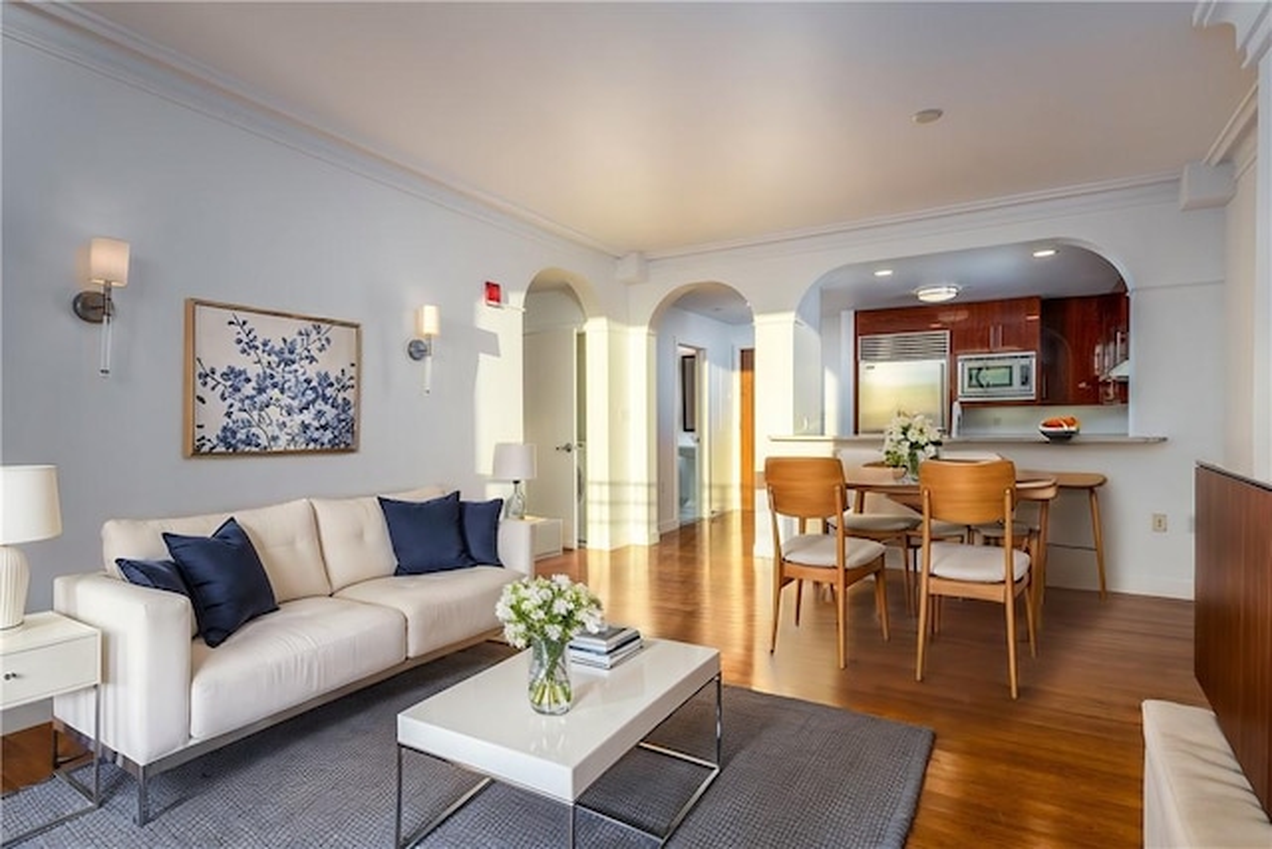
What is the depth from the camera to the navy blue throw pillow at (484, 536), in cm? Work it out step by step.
Opposite edges: (481, 501), (481, 565)
Real span across the view ≈ 33.6 cm
Span in pixels = 565 − 501 = 64 px
Focal length ≈ 670 px
Depth = focal length × real span / span in pixels = 670 × 33.6 / 64 = 351.8 cm
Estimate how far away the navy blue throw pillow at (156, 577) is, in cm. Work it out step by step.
Opposite edges: (116, 564), (183, 579)
Real span across the view ≈ 22.6 cm
Span in pixels = √((183 − 116)² + (579 − 564)²) = 69 px
Depth = focal length × real span / span in pixels = 670 × 22.6 / 69 = 219.4 cm
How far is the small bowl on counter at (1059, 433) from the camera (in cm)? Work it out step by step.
Opposite edges: (1039, 432), (1079, 432)
Real span across the view ≈ 26.4 cm
Span in pixels = 1079 − 1039 = 40 px
Depth = focal length × real span / span in pixels = 670 × 26.4 / 40 = 442.2 cm
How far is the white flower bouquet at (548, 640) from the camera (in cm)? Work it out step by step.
Opposite edges: (553, 574), (552, 715)
Real span across the view ≈ 38.1 cm
Span in pixels = √((553 − 552)² + (715 − 574)²) = 141 px
Depth = focal length × real span / span in pixels = 670 × 38.1 / 141 = 181.0 cm
